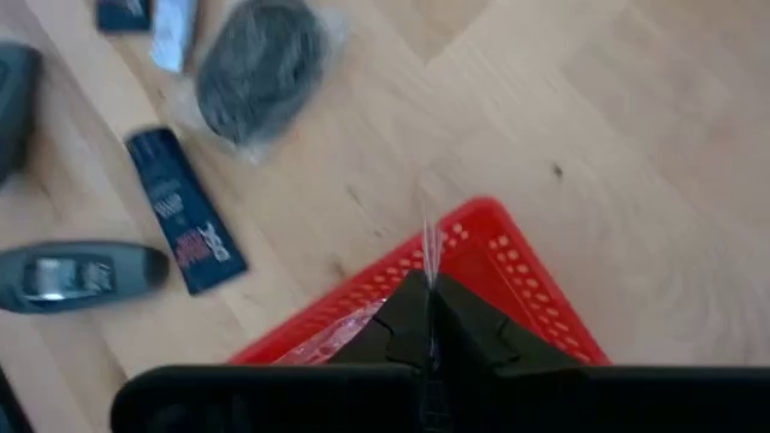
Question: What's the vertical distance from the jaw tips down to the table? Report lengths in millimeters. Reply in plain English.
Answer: I'd estimate 106 millimetres.

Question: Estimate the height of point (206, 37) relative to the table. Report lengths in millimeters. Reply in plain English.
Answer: Its height is 0 millimetres.

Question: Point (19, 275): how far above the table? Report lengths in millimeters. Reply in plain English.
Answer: Its height is 42 millimetres.

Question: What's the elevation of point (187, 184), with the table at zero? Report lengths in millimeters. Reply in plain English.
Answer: It's 17 millimetres up.

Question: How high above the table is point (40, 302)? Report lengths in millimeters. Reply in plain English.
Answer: Its height is 36 millimetres.

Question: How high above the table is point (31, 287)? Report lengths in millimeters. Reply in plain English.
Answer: It's 40 millimetres up.

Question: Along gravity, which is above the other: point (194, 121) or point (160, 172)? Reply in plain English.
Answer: Point (160, 172) is higher.

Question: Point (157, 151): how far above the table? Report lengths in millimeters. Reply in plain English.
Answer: Its height is 25 millimetres.

